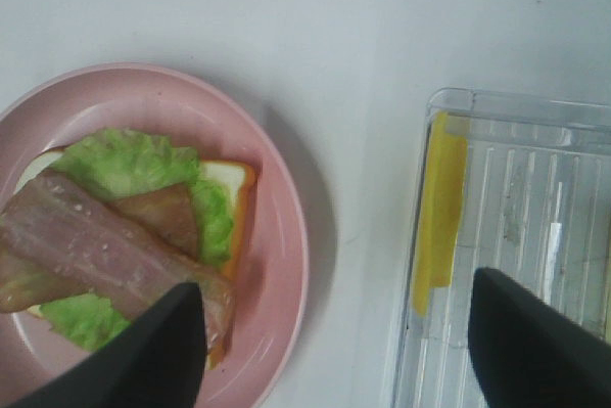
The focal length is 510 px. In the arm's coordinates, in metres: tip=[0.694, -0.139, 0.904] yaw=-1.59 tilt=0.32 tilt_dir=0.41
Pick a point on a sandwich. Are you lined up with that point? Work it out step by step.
Sandwich: pixel (124, 230)
Going straight down, the gripper lands at: (361, 212)
Offset right in the image ≈ -0.122 m
Offset up in the image ≈ -0.006 m
Image right, in the arm's axes = (cos(yaw), sin(yaw)) = (cos(-1.59), sin(-1.59)) = (-0.019, -1.000)
Image up, in the arm's axes = (-sin(yaw), cos(yaw)) = (1.000, -0.019)
Move = offset right * image right + offset up * image up = -0.122 * (-0.019, -1.000) + (-0.006) * (1.000, -0.019) = (-0.004, 0.122) m
New position = tip + move = (0.694, -0.139) + (-0.004, 0.122) = (0.690, -0.017) m
Length of the move = sqrt((-0.004)^2 + 0.122^2) = 0.122 m
Lined up (within 0.02 m)? 0.122 >= 0.02, so no
